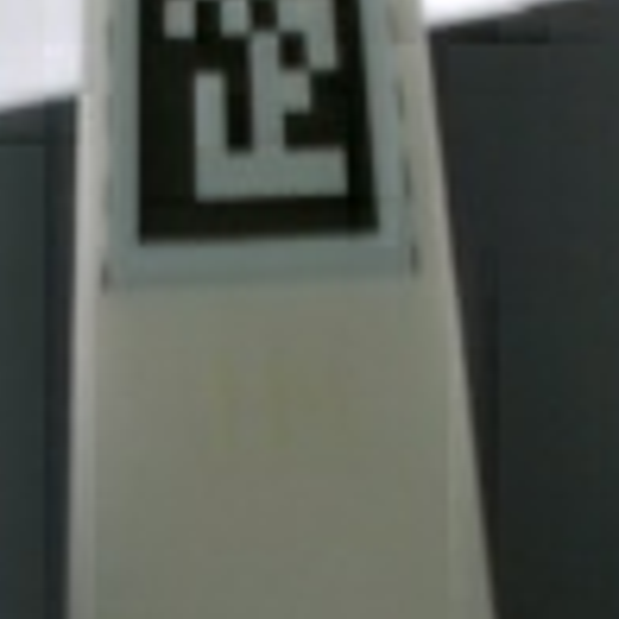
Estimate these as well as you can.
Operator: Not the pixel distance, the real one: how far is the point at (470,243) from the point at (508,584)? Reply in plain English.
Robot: Going straight from the point at (470,243) to the point at (508,584) covers 7.7 cm.
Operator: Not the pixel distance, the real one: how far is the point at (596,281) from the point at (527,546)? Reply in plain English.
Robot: Going straight from the point at (596,281) to the point at (527,546) covers 5.8 cm.
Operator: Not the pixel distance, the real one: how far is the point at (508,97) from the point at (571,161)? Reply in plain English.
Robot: Going straight from the point at (508,97) to the point at (571,161) covers 2.1 cm.
